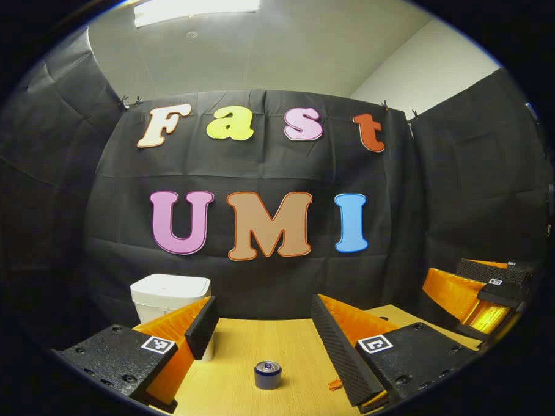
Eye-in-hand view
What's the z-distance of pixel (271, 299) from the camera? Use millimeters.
Maybe 729 millimeters.
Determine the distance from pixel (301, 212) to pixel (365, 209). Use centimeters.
Close to 28.6 centimeters.
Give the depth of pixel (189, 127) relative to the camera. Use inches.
31.5 inches, roughly.
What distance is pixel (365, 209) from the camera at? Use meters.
0.772 meters or so.
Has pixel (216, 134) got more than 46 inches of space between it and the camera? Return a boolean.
False
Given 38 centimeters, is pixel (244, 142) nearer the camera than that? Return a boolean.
False
